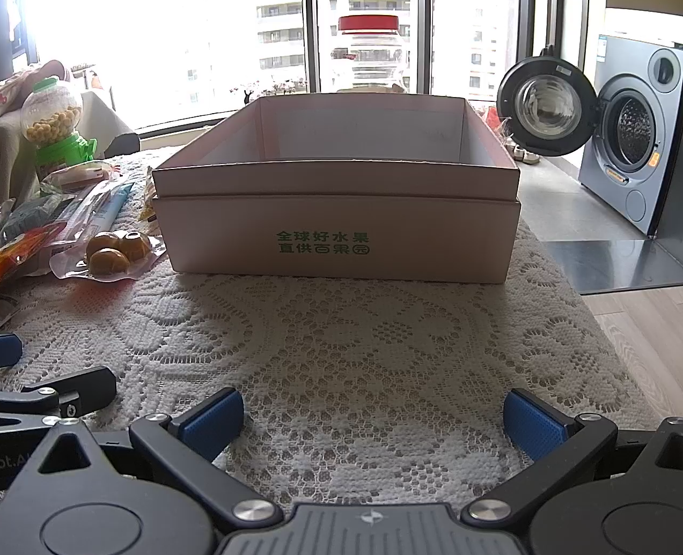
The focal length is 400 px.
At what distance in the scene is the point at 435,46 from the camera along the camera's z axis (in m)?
2.135

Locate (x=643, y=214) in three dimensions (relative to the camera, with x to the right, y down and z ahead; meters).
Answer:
(1.205, -0.276, 1.264)

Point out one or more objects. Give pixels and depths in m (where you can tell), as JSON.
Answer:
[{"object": "red-lidded clear jar", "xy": [369, 54]}, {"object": "green candy dispenser", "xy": [59, 130], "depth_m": 0.363}, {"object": "pink open box", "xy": [337, 220], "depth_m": 0.199}, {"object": "washing machine", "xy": [630, 150], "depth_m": 1.318}]

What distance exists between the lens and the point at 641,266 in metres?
1.115

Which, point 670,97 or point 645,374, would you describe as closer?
point 645,374

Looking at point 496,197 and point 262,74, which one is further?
point 262,74

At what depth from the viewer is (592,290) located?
1.030 meters

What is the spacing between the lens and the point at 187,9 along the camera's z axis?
197.1cm

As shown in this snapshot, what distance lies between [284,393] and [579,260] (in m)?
1.307

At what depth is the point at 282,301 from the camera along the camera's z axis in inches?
8.11

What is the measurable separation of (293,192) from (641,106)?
169.1 centimetres

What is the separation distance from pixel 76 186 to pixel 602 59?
1971 mm

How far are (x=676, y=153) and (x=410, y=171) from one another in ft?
5.050

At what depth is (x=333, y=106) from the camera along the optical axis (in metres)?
0.341

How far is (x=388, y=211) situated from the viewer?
193mm

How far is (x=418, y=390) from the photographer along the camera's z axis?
0.506 ft

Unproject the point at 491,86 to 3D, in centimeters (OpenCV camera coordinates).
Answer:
(95.5, -127.3, 228.5)
